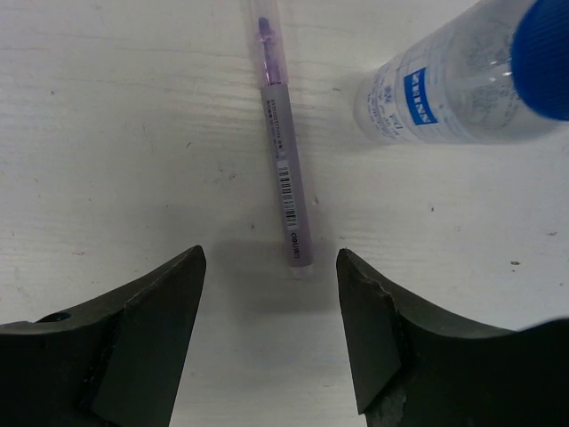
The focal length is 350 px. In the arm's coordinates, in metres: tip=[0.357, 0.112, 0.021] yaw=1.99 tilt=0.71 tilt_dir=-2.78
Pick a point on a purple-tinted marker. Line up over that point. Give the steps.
Purple-tinted marker: pixel (283, 164)
Going straight down, the gripper lands at: (270, 251)
Error right in the image: about 0.005 m
Error up in the image: about 0.040 m
Image right, in the arm's axes = (cos(yaw), sin(yaw)) = (cos(1.99), sin(1.99)) = (-0.407, 0.913)
Image up, in the arm's axes = (-sin(yaw), cos(yaw)) = (-0.913, -0.407)
Move = error right * image right + error up * image up = 0.005 * (-0.407, 0.913) + 0.040 * (-0.913, -0.407) = (-0.039, -0.012) m
Target = tip + move = (0.357, 0.112) + (-0.039, -0.012) = (0.318, 0.100) m
Distance to move = sqrt((-0.039)^2 + (-0.012)^2) = 0.041 m
Lined up to begin with (within 0.02 m)? 0.041 >= 0.02, so no
